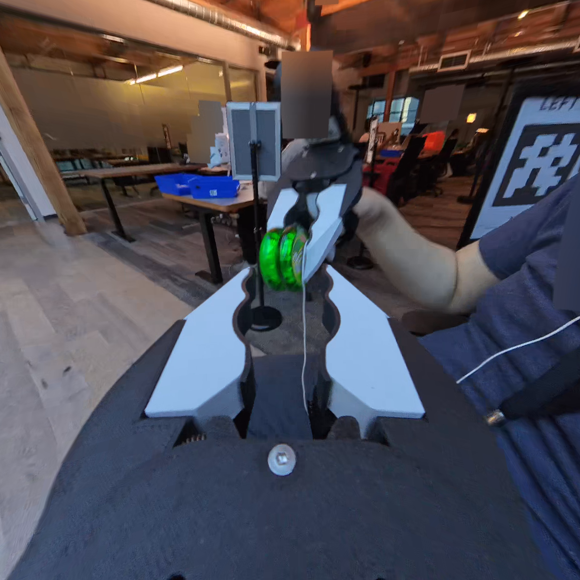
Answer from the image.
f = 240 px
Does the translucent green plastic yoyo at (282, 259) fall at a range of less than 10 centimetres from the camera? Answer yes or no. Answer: no
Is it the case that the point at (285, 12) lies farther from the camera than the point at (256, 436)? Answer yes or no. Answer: yes
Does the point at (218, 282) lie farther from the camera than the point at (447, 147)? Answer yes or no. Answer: no
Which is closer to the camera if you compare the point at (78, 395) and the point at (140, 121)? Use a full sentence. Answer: Between the point at (78, 395) and the point at (140, 121), the one that comes first in depth is the point at (78, 395).
